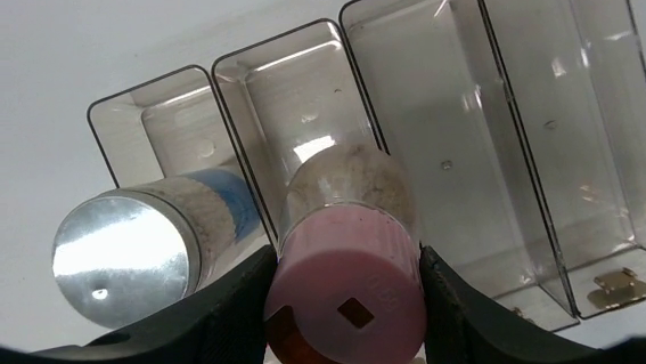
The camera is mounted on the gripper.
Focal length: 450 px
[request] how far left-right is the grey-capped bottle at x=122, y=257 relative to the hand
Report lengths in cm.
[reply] Left: 9.1 centimetres.
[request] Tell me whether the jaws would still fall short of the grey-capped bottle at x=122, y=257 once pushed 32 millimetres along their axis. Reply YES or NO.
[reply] NO.
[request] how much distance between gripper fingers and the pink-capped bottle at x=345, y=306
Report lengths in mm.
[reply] About 29 millimetres.
